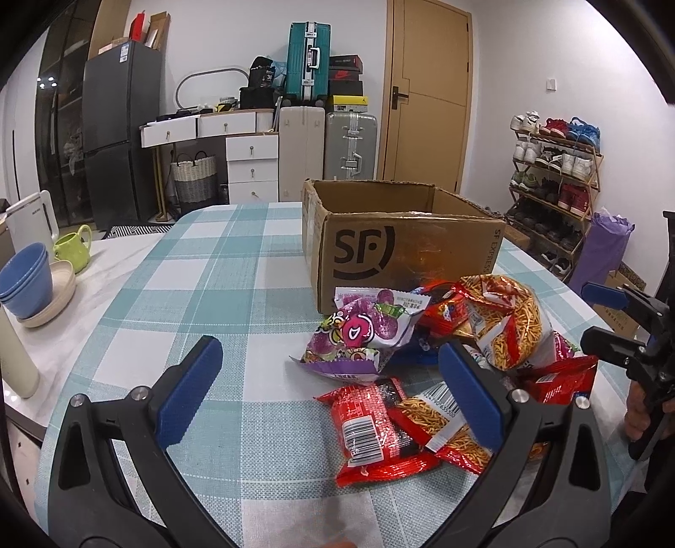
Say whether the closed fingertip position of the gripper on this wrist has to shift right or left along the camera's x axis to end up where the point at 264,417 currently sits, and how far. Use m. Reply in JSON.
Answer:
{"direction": "left", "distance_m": 0.055}

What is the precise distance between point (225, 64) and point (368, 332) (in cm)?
266.1

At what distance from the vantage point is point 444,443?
0.133 metres

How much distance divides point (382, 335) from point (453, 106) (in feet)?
11.355

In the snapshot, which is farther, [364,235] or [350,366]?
[364,235]

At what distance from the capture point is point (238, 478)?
0.134 metres

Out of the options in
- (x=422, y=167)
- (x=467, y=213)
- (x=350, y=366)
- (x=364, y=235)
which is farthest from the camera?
(x=422, y=167)

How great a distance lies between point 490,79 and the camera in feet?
7.003

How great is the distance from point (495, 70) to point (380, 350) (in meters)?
3.600

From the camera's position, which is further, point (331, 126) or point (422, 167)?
point (422, 167)

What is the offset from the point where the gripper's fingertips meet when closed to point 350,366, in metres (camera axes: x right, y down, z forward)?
(0.016, 0.041, 0.053)

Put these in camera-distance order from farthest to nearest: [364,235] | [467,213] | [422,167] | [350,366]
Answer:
[422,167] > [467,213] > [364,235] > [350,366]

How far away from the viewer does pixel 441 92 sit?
8.021 feet

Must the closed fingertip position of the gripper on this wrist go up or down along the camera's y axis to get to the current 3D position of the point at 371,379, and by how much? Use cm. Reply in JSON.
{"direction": "down", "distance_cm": 5.2}

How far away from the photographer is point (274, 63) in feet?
5.053

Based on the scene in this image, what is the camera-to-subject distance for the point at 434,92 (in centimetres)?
243.6

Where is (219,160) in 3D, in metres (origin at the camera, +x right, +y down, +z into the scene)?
(-0.947, -0.885, 1.948)

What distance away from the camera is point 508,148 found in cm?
216.9

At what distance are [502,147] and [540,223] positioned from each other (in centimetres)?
125.9

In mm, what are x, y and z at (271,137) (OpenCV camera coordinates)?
(-433, -932, 1706)

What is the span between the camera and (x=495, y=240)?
28.1 cm

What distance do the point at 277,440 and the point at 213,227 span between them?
1.549ft

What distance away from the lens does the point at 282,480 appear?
0.455 feet

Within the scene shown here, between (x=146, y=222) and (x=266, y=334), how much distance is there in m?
2.304

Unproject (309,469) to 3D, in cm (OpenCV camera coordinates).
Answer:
(-1.5, 15.4, 14.9)

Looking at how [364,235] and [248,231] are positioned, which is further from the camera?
[248,231]

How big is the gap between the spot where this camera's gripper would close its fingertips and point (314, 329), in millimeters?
163
